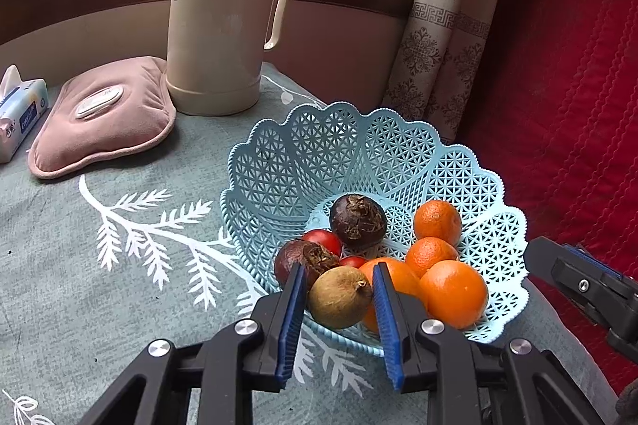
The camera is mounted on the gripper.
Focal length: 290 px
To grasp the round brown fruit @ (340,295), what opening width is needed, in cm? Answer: My estimate is 2.8 centimeters.
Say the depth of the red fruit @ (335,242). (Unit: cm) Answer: 18.5 centimeters or so.
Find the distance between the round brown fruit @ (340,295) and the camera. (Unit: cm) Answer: The depth is 11.6 centimeters.
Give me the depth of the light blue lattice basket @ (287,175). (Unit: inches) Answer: Estimated at 8.9 inches.
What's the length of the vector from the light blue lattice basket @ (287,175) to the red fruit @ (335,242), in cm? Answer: Somewhere around 7.1 centimeters.
